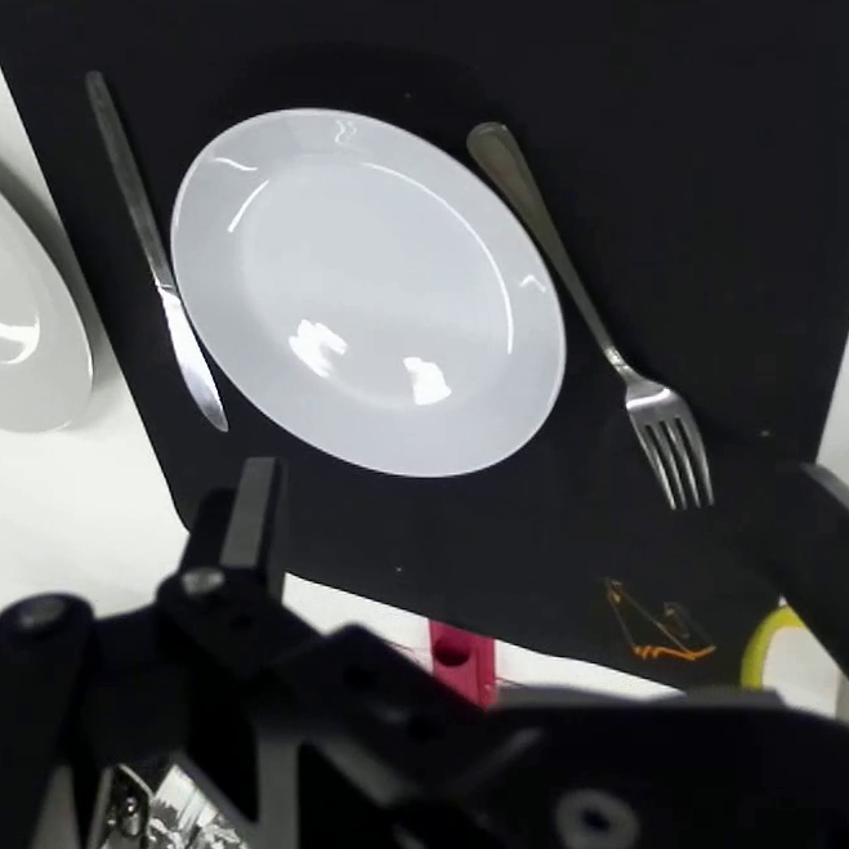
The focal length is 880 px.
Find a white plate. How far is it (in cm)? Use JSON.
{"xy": [366, 284], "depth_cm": 40.1}
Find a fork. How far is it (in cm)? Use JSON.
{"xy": [657, 412], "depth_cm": 37.1}
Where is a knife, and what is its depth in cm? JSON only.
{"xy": [193, 367], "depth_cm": 50.1}
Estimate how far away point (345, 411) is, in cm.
45.5
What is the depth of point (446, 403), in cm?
42.3
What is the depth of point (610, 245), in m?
0.337
